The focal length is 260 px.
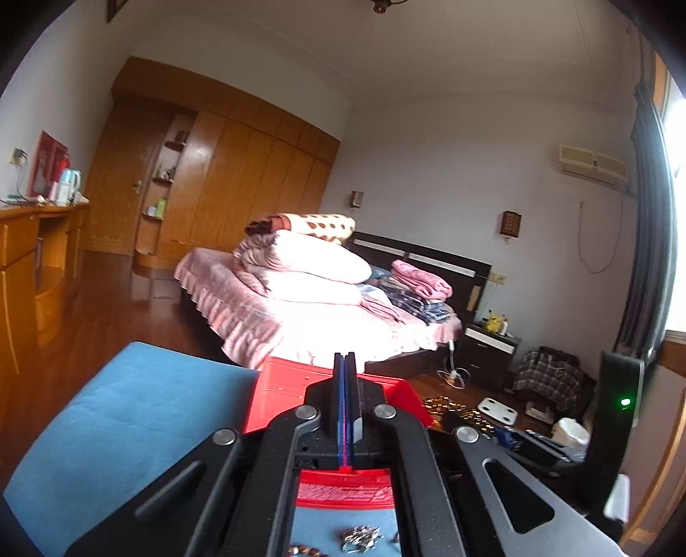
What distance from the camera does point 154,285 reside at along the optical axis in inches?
88.02

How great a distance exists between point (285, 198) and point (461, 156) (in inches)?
97.46

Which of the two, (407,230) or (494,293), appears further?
(407,230)

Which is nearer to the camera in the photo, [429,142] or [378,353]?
[378,353]

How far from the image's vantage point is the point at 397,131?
3.158 m

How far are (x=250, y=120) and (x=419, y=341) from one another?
3361 mm

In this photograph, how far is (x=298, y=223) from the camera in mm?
1205

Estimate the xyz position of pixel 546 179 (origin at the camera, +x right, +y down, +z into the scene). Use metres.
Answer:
(2.032, -1.121, 1.861)

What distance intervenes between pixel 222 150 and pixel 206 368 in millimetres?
3324

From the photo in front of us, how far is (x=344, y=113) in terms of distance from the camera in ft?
12.225

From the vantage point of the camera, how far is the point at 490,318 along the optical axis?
1973mm

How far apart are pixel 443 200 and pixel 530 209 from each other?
99.6 cm

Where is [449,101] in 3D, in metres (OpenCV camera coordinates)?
(1.411, -2.531, 2.605)

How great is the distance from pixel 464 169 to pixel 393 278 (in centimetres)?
166.2

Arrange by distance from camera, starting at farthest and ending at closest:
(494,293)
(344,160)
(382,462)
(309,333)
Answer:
(344,160) > (494,293) > (309,333) > (382,462)

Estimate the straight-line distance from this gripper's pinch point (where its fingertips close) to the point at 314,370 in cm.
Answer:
30.4

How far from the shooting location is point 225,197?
3.040m

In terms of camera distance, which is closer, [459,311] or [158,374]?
[158,374]

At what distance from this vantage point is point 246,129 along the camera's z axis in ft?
9.373

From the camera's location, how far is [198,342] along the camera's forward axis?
154.6 cm

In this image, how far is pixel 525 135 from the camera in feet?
6.480

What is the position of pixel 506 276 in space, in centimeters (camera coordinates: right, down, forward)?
(156.8, -14.7, 216.5)

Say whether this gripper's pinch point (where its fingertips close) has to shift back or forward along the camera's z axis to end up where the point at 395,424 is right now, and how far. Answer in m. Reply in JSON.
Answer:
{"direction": "back", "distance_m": 0.060}

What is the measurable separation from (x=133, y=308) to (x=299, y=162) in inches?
119.50

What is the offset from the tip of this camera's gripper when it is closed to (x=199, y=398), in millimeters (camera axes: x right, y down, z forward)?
(-211, 122, 193)

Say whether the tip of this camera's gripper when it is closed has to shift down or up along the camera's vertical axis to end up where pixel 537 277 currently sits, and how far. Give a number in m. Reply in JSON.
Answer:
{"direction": "up", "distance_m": 0.174}

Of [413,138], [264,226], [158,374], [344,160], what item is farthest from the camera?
[344,160]
